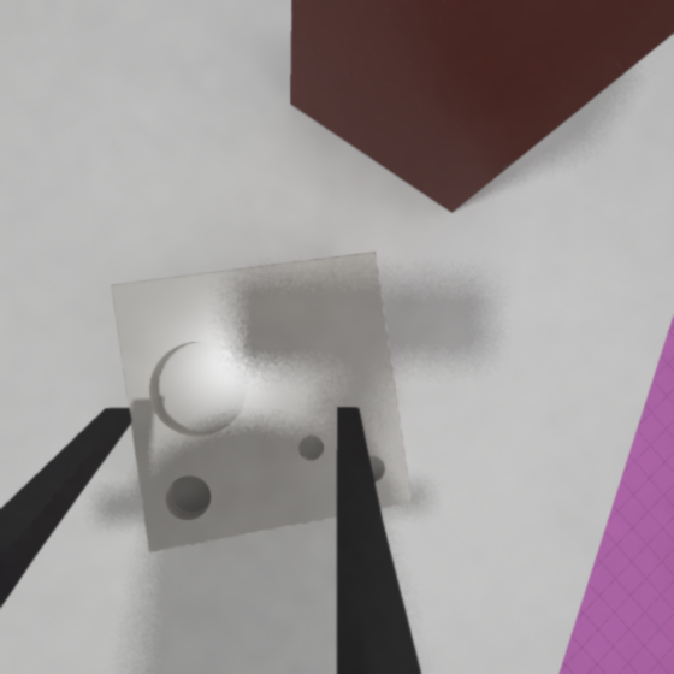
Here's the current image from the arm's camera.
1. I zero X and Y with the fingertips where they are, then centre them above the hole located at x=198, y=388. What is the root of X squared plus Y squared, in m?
0.014
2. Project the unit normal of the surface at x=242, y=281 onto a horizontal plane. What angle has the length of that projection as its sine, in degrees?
0
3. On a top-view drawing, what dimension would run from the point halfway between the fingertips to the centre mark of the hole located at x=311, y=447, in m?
0.027
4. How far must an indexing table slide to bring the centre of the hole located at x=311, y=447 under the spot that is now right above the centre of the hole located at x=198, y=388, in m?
0.041
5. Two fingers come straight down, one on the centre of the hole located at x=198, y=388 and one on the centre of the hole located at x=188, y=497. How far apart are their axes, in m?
0.035
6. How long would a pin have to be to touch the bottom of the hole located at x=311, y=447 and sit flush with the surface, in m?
0.004
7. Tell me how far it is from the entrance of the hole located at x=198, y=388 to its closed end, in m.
0.009
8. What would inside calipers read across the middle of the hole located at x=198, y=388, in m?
0.030
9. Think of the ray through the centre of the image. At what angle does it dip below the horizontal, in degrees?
84
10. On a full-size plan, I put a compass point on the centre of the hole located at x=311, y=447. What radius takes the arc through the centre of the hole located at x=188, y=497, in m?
0.042
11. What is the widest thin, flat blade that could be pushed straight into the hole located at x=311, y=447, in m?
0.008
